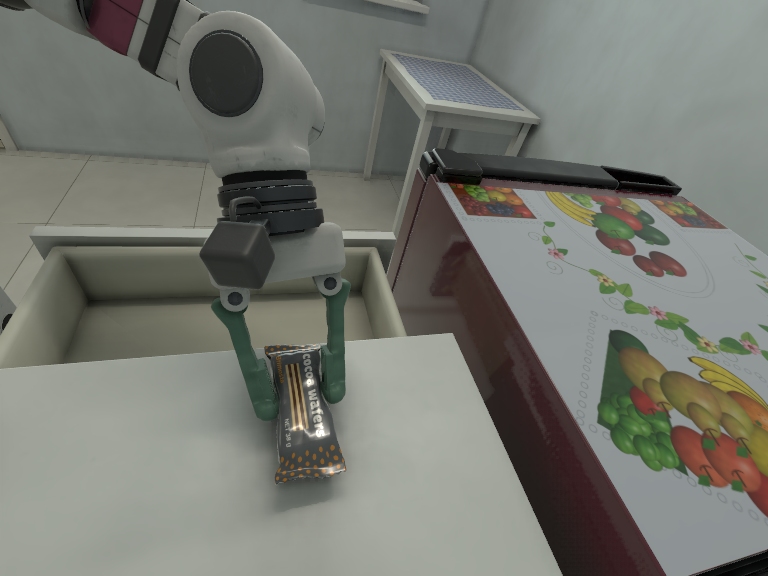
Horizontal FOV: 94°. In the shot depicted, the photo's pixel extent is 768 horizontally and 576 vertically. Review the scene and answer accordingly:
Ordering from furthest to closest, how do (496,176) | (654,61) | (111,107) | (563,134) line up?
1. (111,107)
2. (563,134)
3. (654,61)
4. (496,176)

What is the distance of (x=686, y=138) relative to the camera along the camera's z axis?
1051 millimetres

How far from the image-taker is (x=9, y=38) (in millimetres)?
1603

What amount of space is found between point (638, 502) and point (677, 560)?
0.03m

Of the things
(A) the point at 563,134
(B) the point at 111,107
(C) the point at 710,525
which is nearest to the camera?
(C) the point at 710,525

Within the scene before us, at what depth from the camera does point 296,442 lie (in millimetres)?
243

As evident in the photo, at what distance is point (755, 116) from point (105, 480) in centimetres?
142.4

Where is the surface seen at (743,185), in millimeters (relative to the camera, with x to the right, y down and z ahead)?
(939, -268, 929)

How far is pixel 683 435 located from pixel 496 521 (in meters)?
0.17

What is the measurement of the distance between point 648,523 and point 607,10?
1.68 m

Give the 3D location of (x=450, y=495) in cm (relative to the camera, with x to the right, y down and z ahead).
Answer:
(5.1, 15.9, 27.2)

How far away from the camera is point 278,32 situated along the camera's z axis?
5.963 ft

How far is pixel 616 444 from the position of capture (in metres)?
0.27

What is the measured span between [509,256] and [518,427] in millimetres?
191

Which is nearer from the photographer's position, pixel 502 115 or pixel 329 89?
pixel 502 115

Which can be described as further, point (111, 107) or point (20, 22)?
point (111, 107)

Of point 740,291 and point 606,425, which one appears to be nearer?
point 606,425

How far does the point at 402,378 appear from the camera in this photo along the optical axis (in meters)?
0.34

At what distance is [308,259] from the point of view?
0.23 m

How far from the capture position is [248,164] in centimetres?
20.9

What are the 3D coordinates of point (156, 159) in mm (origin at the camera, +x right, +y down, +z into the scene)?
(-1351, -763, 2114)

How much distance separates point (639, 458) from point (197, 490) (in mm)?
320

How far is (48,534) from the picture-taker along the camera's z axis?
212mm
